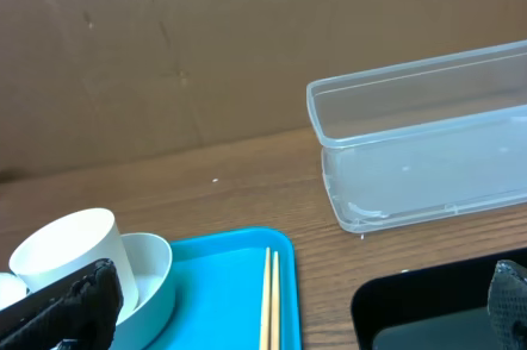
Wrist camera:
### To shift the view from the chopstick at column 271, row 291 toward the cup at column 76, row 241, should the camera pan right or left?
left

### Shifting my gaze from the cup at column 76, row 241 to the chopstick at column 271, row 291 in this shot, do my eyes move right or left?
right

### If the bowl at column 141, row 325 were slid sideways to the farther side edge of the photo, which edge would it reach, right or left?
right

